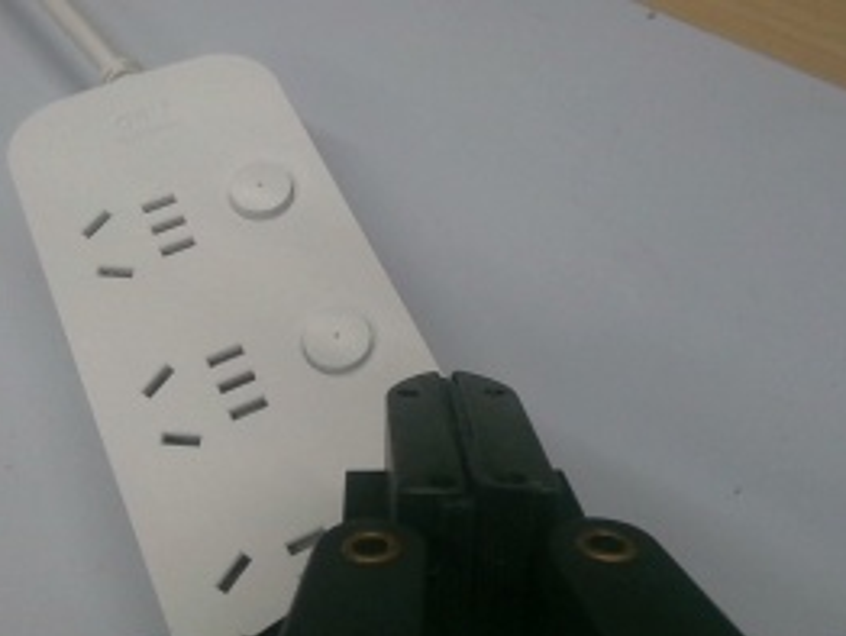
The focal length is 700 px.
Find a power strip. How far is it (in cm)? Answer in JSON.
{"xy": [172, 340], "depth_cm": 14.2}
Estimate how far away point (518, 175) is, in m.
0.199
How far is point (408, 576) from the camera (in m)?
0.067
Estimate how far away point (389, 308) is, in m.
0.147
